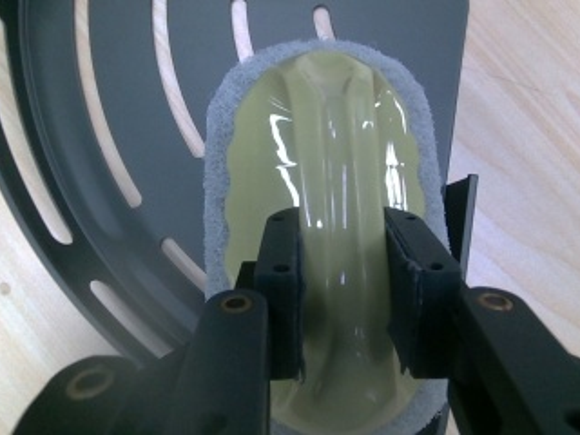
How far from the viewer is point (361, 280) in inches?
3.55

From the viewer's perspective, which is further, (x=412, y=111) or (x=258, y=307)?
(x=412, y=111)

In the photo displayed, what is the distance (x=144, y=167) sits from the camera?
19.7 cm

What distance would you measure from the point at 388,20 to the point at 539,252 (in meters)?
0.134

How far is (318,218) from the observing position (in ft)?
0.308

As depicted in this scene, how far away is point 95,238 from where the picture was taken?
0.645 ft

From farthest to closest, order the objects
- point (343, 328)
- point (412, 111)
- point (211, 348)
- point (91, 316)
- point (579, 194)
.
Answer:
1. point (579, 194)
2. point (91, 316)
3. point (412, 111)
4. point (343, 328)
5. point (211, 348)

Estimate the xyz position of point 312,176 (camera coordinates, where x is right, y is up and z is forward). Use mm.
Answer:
(6, 10, 96)

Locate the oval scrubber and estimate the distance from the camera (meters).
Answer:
(327, 171), 0.095 meters

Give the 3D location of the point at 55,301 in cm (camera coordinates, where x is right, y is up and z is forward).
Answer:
(-11.7, -4.2, 20.1)

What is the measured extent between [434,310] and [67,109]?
19.9 centimetres

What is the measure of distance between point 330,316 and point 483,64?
16.1 cm

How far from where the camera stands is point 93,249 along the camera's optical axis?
0.195 meters

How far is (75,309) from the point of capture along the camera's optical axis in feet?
0.656

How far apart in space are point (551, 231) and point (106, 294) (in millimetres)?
219

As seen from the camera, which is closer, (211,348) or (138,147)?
(211,348)

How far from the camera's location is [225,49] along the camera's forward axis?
19.5cm

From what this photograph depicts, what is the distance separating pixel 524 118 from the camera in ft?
0.605
